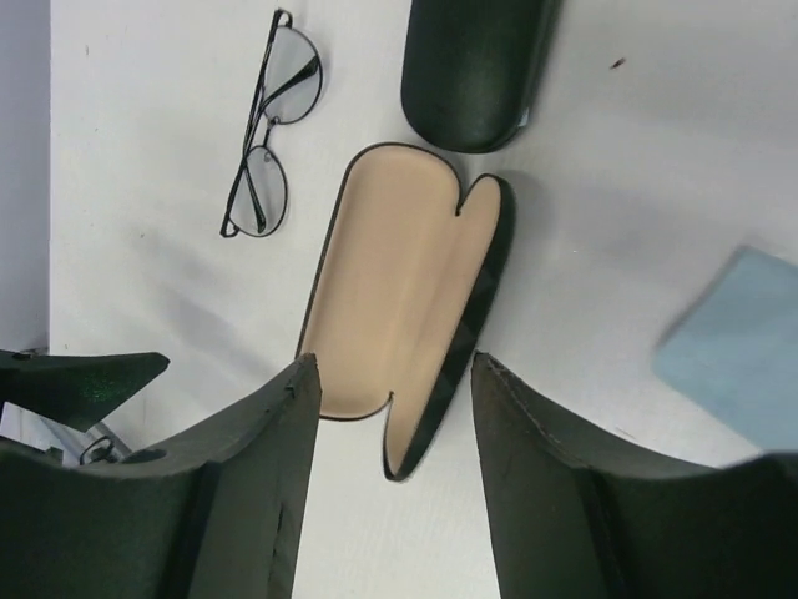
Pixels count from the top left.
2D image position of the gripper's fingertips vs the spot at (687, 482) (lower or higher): Higher.
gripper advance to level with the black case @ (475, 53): 13.8 cm.
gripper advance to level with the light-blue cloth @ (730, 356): 3.0 cm.
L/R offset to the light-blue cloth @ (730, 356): 14.0 cm right.
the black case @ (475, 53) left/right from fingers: 3.4 cm right.
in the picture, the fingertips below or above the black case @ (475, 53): Below.
